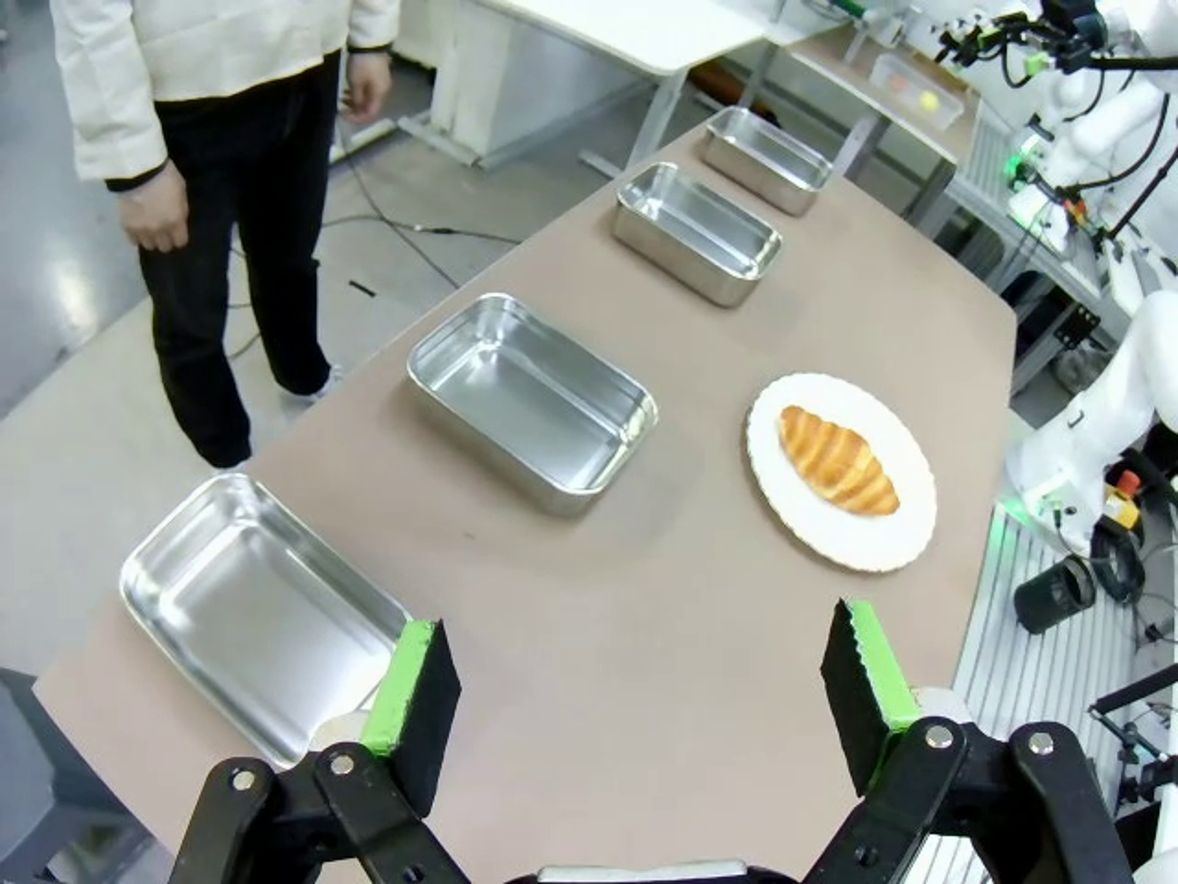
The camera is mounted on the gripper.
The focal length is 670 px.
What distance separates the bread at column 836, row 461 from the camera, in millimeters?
Roughly 594mm.
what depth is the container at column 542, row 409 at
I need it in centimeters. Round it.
Roughly 57cm.
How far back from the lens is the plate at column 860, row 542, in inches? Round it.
Roughly 23in.
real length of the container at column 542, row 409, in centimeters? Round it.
Roughly 19cm.
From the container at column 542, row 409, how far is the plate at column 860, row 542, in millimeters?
Roughly 315mm.
